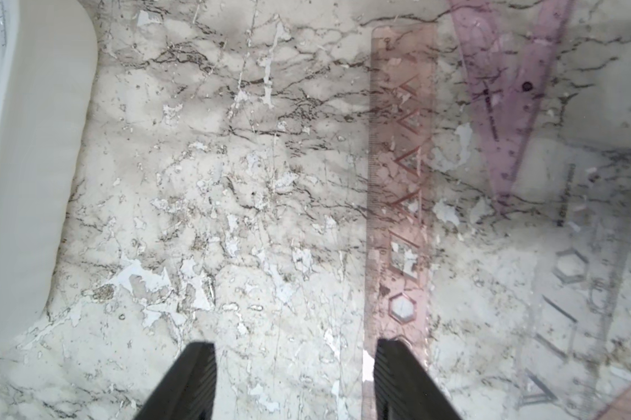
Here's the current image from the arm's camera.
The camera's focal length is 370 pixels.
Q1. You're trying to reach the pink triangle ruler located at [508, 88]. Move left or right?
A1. Right

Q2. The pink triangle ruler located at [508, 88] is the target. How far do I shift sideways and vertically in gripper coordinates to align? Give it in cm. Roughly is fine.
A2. 10 cm to the right and 4 cm up

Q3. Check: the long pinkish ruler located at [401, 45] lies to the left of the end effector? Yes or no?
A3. No

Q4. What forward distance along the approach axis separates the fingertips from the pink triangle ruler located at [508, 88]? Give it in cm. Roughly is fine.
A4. 10 cm

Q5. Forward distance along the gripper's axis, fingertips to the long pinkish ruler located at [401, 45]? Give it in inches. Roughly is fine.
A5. 5 in

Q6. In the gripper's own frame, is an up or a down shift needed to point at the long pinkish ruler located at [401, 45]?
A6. Up

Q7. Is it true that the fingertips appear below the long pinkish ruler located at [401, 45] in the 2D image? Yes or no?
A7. Yes

